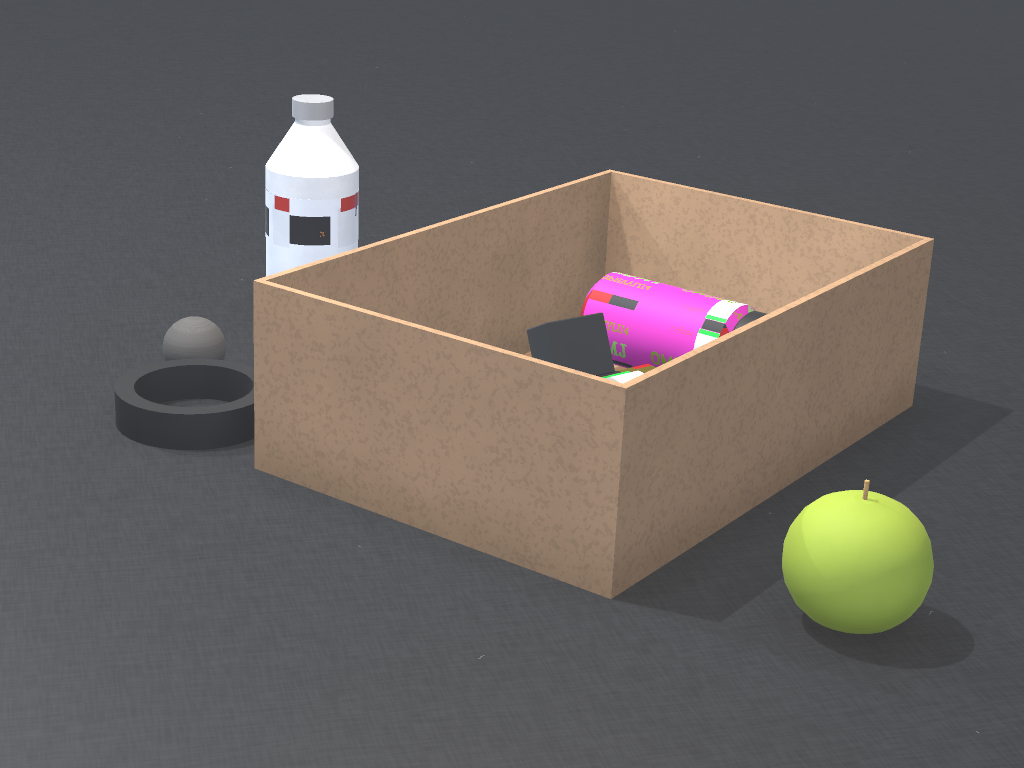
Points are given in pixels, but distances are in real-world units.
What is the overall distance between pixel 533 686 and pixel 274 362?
0.293 m

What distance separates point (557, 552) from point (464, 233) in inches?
12.17

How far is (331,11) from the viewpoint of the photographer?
268.5 cm

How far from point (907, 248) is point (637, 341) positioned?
18.7 cm

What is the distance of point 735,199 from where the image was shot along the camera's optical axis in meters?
1.286

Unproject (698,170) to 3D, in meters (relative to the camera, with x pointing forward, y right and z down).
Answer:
(1.861, 0.192, -0.220)

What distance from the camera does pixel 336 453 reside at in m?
1.056

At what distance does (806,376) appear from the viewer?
109.5cm

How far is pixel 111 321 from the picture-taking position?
1.343m

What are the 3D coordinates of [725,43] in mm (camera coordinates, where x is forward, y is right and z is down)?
(2575, 304, -485)

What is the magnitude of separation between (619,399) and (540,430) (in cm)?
5.7

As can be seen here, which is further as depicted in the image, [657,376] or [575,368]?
[575,368]

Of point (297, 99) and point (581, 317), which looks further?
point (297, 99)

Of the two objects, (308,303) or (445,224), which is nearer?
(308,303)

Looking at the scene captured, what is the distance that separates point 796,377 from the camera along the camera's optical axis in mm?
1084

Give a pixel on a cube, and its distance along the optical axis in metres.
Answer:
(574, 344), 1.143 metres

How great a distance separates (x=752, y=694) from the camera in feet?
2.869

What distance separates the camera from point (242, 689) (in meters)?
0.858
